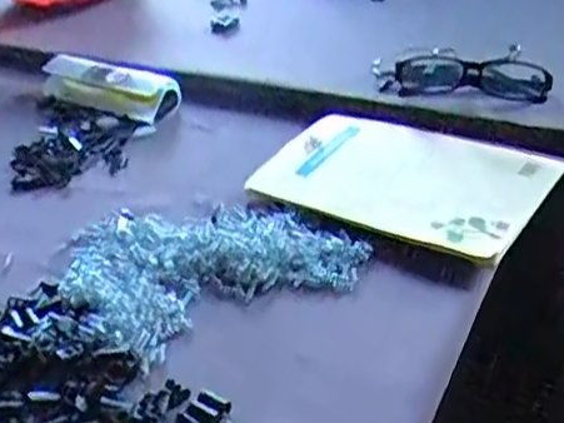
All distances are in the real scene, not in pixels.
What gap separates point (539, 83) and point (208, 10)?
461mm

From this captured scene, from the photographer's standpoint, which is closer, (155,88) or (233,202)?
(233,202)

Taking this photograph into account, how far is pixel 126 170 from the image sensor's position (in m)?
0.650

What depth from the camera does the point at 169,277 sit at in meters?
0.511

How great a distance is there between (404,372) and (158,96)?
0.410 meters

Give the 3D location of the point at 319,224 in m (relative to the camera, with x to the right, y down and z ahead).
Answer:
(0.027, 0.009, 0.538)

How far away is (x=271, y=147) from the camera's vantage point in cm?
64.1

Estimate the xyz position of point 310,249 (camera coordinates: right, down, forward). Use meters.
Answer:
(0.020, 0.026, 0.515)

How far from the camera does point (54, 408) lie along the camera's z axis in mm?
425

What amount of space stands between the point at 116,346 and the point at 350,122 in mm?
295

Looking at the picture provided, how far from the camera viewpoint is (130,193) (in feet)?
2.032

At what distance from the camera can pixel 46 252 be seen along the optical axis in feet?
1.837

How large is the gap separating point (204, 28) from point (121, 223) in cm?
40.0

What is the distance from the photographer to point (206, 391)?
0.423 metres

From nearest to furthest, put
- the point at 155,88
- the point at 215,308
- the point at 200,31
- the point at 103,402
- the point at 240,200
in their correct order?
the point at 103,402 → the point at 215,308 → the point at 240,200 → the point at 155,88 → the point at 200,31

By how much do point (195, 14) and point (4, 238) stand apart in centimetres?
45.4

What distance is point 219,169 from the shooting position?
617 mm

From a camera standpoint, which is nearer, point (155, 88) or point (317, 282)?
point (317, 282)

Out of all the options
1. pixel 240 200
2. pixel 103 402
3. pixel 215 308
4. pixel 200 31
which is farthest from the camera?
pixel 200 31

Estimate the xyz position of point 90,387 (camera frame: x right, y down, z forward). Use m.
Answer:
(-0.109, 0.100, 0.432)

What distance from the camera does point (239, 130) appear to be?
0.653 metres

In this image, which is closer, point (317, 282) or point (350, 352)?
point (350, 352)

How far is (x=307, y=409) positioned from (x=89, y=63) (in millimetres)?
491
